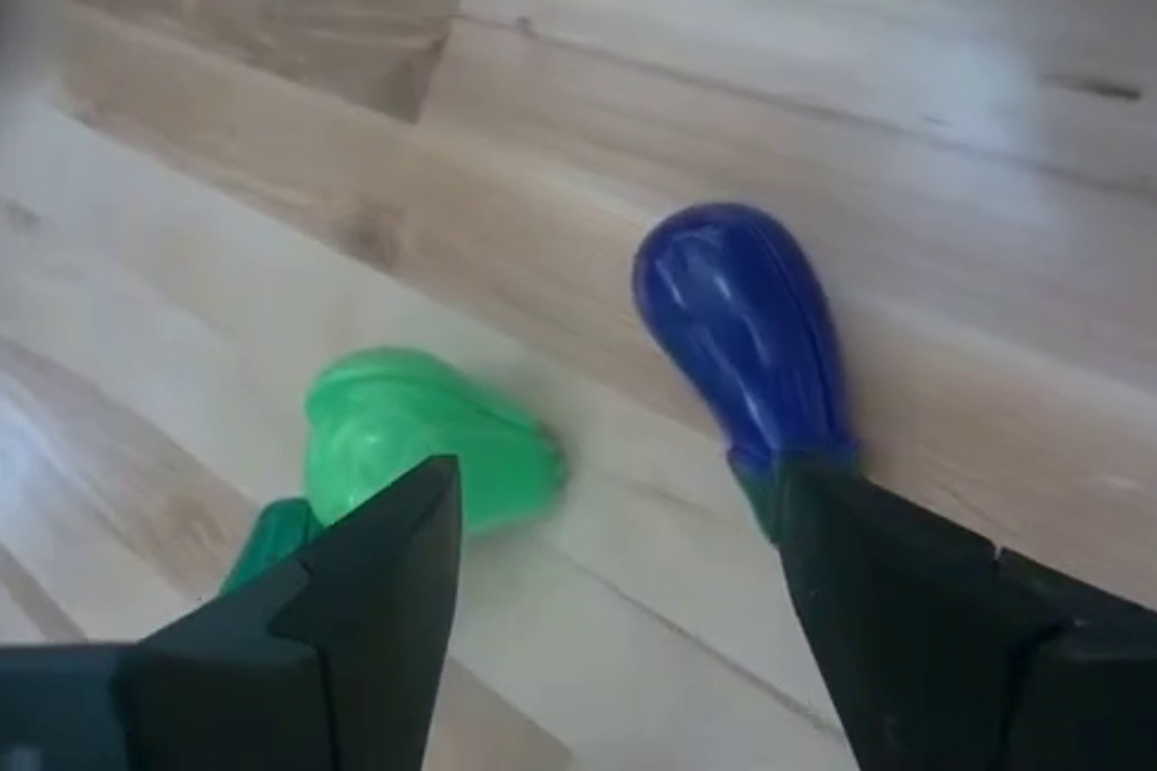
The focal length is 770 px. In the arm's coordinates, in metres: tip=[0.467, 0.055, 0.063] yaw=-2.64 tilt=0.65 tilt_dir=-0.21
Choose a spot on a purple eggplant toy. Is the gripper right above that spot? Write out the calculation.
Purple eggplant toy: pixel (743, 357)
Spot straight below the gripper: (723, 453)
Error right in the picture ~ 0.005 m
Error up in the picture ~ 0.019 m
Picture right, in the arm's axes = (cos(yaw), sin(yaw)) = (cos(-2.64), sin(-2.64)) = (-0.877, -0.481)
Picture up, in the arm's axes = (-sin(yaw), cos(yaw)) = (0.481, -0.877)
Move = error right * picture right + error up * picture up = 0.005 * (-0.877, -0.481) + 0.019 * (0.481, -0.877) = (0.005, -0.019) m
Target = tip + move = (0.467, 0.055) + (0.005, -0.019) = (0.472, 0.036) m
Length of the move = sqrt(0.005**2 + (-0.019)**2) = 0.01965 m
Lined up (within 0.02 m)? 0.01965 < 0.02, so yes
